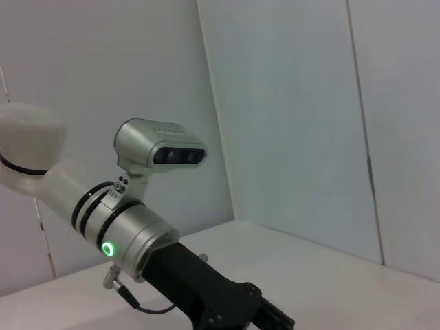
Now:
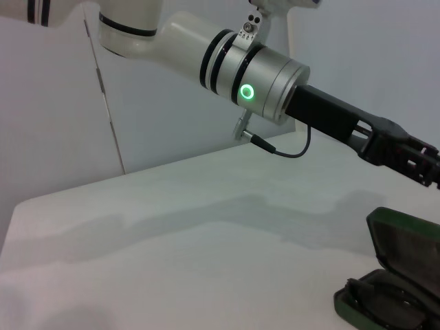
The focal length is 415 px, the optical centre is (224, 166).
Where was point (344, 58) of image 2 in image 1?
[270, 150]
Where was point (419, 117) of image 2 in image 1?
[342, 203]
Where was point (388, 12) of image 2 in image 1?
[302, 110]
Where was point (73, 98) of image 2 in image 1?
[1, 204]
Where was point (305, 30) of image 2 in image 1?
[234, 126]
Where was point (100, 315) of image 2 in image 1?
out of view
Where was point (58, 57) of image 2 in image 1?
out of view
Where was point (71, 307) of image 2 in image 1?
out of view
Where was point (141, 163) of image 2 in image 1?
[75, 266]
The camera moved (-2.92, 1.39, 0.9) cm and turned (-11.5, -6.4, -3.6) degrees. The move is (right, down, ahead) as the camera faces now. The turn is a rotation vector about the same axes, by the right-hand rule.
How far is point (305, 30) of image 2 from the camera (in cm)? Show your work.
Same point in image 1: (234, 126)
Lens distortion: small
Without the rotation = (234, 126) rotated by (11.5, 6.4, 3.6) degrees = (288, 40)
Parallax in x = 288 - 305 = -17 px
Pixels from centre = 288 - 224 = 64 px
Depth = (focal length * move right - pixels from centre * move ahead) / parallax = (415 * (-2.92) - 64 * 0.9) / (-17) = (-1211.8 - 57.6) / (-17) = -1269.4 / (-17) = 74.7 cm
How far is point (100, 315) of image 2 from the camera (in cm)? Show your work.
Same point in image 1: out of view, so can't triangulate
Estimated depth: about 41.1 cm
